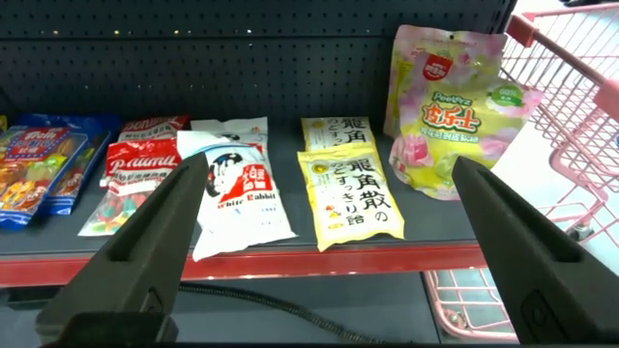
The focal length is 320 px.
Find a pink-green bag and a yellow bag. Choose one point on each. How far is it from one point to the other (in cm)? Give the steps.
Pink-green bag: at (450, 116), depth ≈ 41.2 cm
Yellow bag: at (348, 198), depth ≈ 44.7 cm
Gap across the image ≈ 16.8 cm
Depth gap = 44.7 - 41.2 = 3.5 cm
Straight-line distance = √(gap across the image² + depth gap²) = √(16.8² + 3.5²) = 17.2 cm
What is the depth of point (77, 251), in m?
0.41
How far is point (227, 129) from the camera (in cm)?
54.7
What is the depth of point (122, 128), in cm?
57.2
